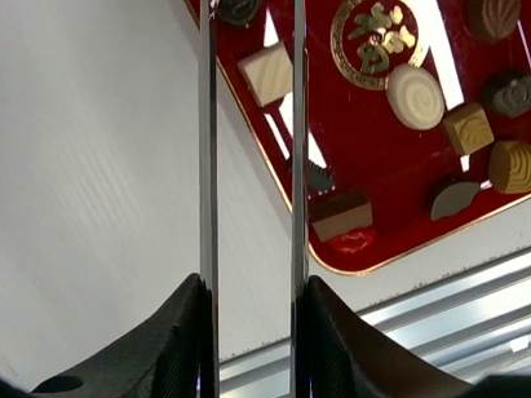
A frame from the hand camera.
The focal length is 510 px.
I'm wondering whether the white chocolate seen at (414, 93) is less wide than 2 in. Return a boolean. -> true
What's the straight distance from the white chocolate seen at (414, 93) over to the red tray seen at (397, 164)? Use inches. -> 1.8 in
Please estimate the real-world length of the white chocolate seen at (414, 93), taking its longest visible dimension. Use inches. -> 1.5 in
